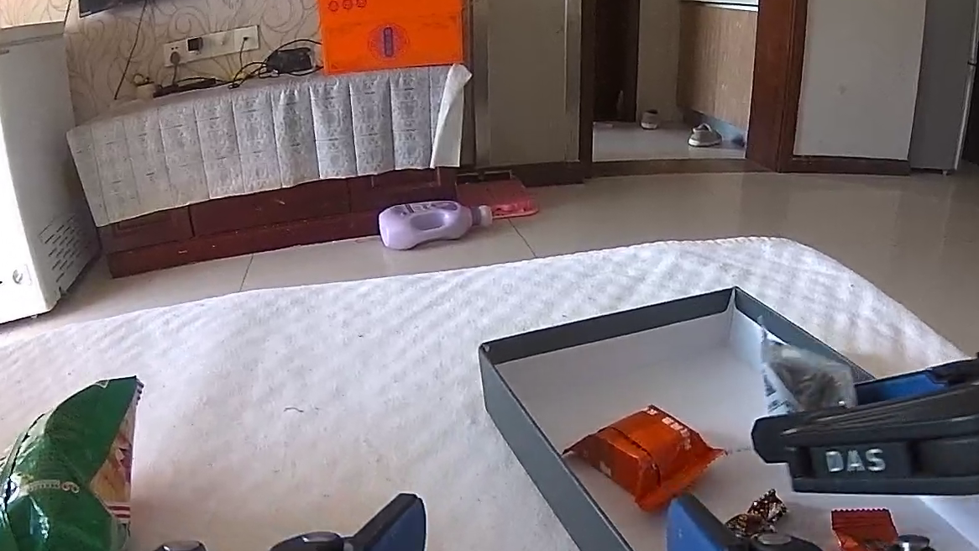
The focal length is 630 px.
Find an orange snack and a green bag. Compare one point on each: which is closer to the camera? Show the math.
Orange snack: pixel (644, 454), depth ≈ 27.9 cm
Green bag: pixel (49, 500), depth ≈ 18.2 cm
Comparison: 18.2 < 27.9
Answer: green bag
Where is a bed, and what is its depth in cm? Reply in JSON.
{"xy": [296, 371], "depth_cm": 38.1}
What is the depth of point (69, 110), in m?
1.514
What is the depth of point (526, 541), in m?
0.269
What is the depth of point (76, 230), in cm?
159.0
